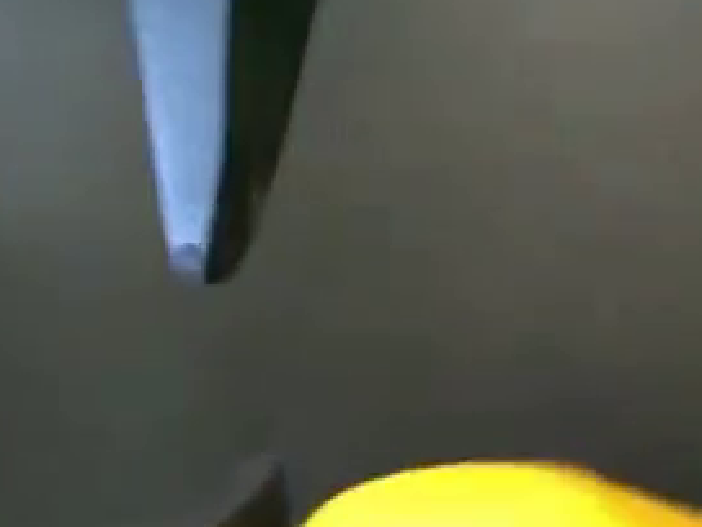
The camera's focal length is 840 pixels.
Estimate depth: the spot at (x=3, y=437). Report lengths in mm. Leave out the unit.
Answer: 132
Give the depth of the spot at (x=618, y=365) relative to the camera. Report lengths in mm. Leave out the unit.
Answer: 130
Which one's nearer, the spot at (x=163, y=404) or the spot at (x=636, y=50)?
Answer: spot at (x=163, y=404)
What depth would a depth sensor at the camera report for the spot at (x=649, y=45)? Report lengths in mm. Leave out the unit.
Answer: 189
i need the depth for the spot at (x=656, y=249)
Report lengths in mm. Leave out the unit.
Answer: 147
